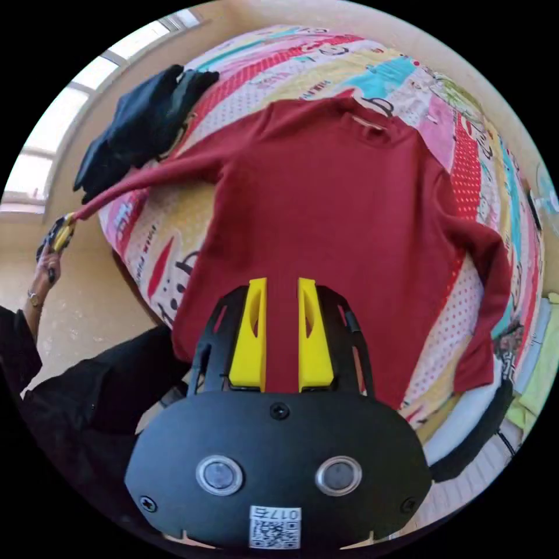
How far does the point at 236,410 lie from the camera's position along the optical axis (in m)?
0.044

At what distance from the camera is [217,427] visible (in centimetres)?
3.9

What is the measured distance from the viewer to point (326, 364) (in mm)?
65

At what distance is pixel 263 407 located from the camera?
4.5 centimetres

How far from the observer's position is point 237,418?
42mm

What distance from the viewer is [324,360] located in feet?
0.219

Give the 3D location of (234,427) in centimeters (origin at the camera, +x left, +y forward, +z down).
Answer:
(1.3, 4.0, 4.5)

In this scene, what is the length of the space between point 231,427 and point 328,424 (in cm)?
3.1

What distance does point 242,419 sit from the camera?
0.137 ft

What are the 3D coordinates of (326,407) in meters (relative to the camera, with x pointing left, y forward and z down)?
(-0.016, 0.045, 0.041)

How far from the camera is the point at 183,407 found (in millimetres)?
43

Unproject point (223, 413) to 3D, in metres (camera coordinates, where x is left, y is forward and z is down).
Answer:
(0.018, 0.043, 0.042)

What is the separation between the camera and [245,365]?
65 mm

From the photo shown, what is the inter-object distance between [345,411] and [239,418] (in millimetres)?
35
